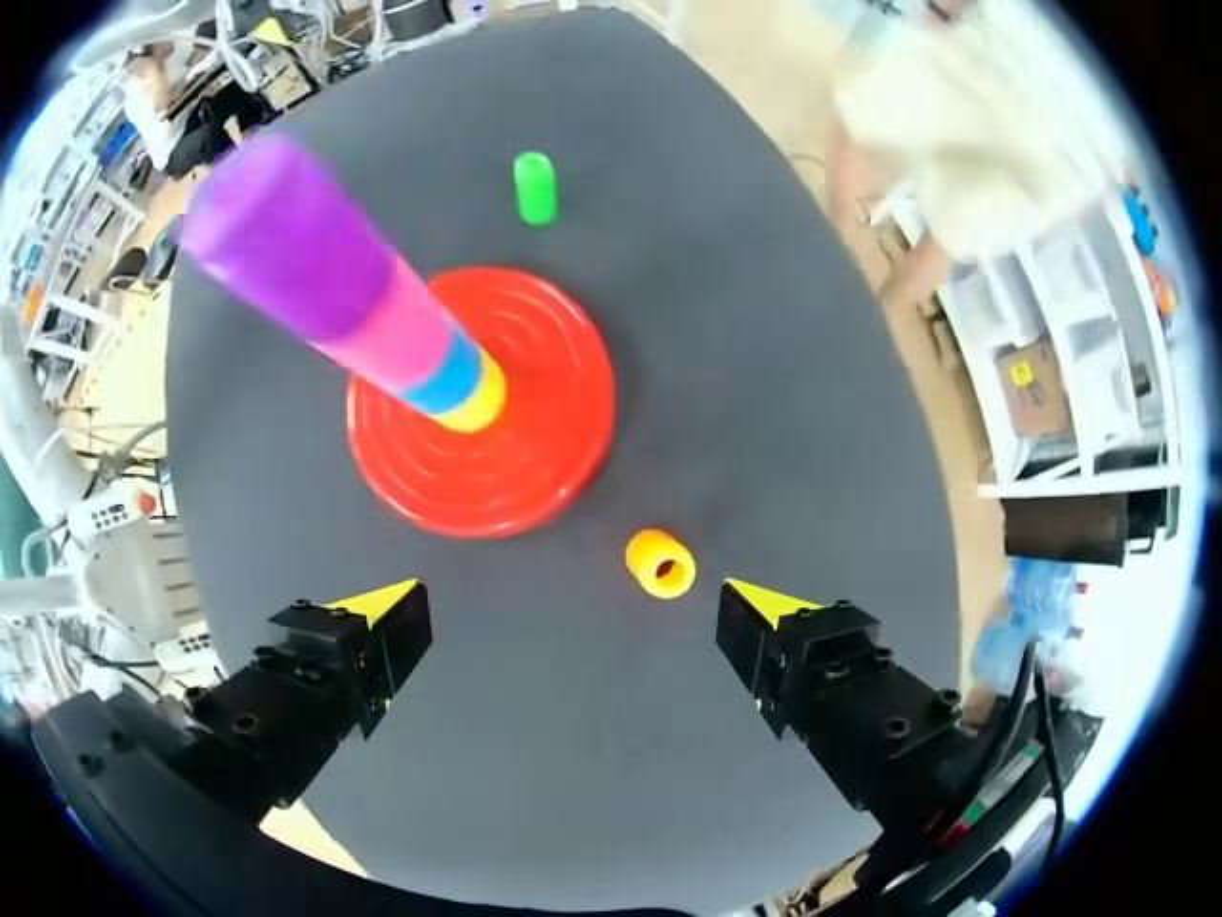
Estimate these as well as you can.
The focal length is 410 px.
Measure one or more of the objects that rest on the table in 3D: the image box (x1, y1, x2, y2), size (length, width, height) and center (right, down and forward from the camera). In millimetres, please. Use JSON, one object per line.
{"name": "yellow cylinder", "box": [626, 529, 697, 600], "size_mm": [30, 28, 55], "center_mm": [25, 55, 213]}
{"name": "green cylinder", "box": [514, 151, 558, 225], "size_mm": [26, 25, 51], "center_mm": [-48, -181, 228]}

